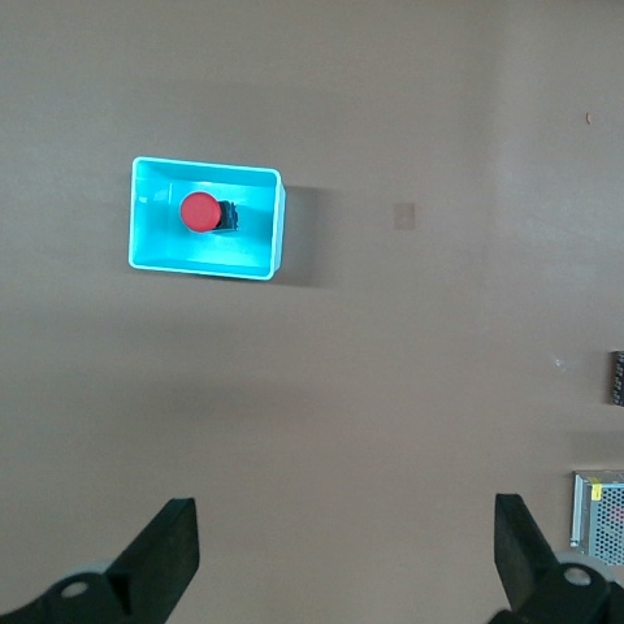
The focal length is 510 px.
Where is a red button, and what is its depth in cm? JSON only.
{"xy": [199, 208], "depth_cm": 48.1}
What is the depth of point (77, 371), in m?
0.583
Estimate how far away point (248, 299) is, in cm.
57.6
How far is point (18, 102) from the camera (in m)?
0.548
